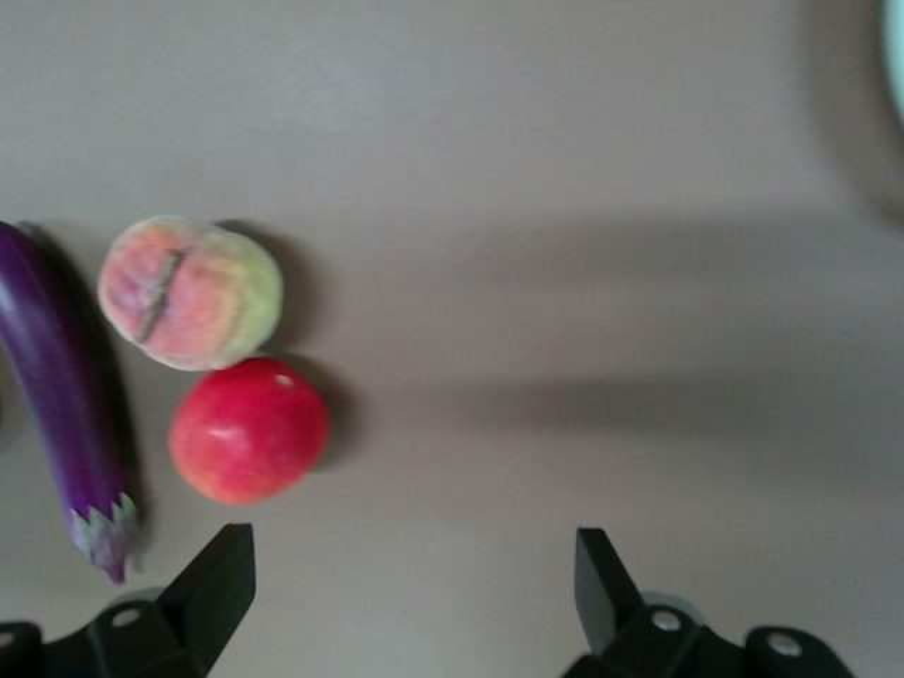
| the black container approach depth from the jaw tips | Black container not found |
